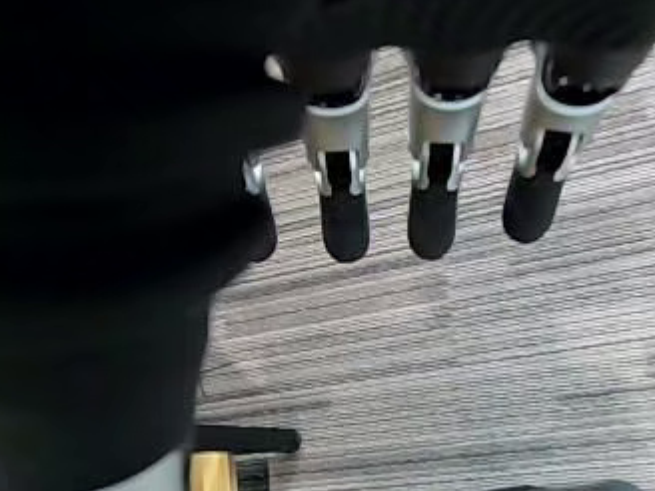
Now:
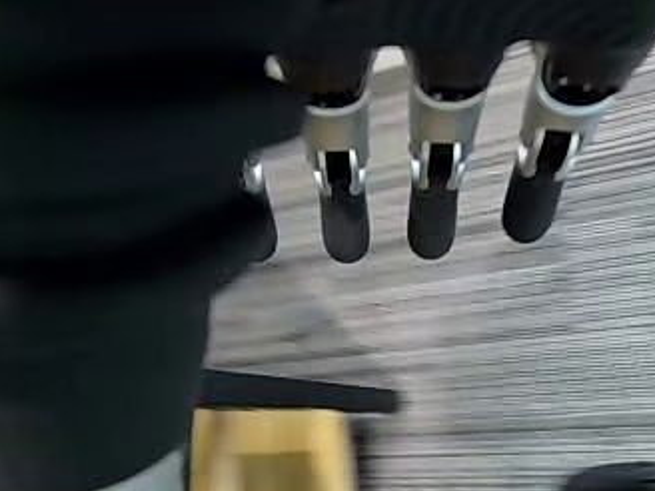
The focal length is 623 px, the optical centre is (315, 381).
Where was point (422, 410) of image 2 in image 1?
[316, 446]
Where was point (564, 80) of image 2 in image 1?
on the gripper
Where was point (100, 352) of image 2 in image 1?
on the gripper
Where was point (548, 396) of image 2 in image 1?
[434, 427]
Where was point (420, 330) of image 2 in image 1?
[313, 367]
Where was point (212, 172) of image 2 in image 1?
on the gripper
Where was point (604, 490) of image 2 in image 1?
out of view
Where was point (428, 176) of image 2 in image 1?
on the gripper
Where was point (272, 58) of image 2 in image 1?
on the gripper
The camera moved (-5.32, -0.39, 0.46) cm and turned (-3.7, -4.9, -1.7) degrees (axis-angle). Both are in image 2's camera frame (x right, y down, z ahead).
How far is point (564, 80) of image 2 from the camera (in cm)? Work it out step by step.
In image 1: it moves with the camera, so can't triangulate
Depth by eye ≈ 12.5 cm
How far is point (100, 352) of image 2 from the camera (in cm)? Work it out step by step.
In image 1: it moves with the camera, so can't triangulate
Depth by eye ≈ 5.2 cm
